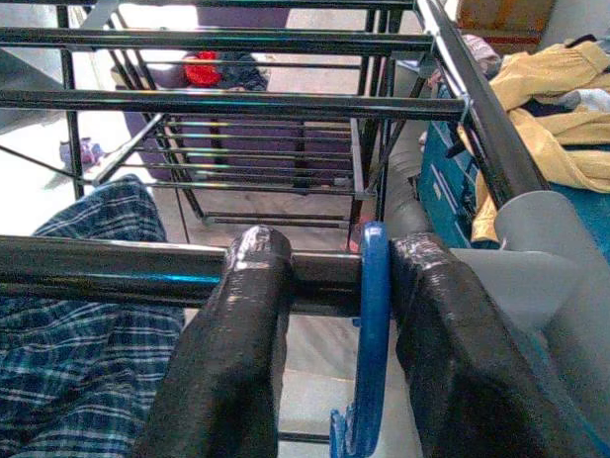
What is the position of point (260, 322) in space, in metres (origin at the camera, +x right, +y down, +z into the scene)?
(-0.007, 0.015, 0.063)

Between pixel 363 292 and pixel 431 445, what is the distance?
33mm

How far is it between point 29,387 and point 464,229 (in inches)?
23.02

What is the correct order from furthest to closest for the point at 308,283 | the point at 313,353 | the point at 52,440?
the point at 313,353, the point at 52,440, the point at 308,283

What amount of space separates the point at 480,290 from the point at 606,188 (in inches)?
16.78

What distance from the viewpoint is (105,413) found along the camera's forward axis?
0.860ft

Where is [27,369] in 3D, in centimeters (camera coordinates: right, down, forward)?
(-16.5, 8.4, 23.6)

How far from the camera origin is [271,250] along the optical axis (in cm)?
8.7

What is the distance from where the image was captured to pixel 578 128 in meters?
0.451

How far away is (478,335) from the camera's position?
6.0cm

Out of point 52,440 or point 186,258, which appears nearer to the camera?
point 186,258

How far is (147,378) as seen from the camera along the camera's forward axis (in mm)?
292

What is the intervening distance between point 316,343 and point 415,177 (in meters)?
0.495

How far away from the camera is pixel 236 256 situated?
0.279 ft

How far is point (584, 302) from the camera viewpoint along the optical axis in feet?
0.371

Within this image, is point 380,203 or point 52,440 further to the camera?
point 380,203

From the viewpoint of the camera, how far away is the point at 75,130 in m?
0.659

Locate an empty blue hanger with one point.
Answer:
(373, 292)
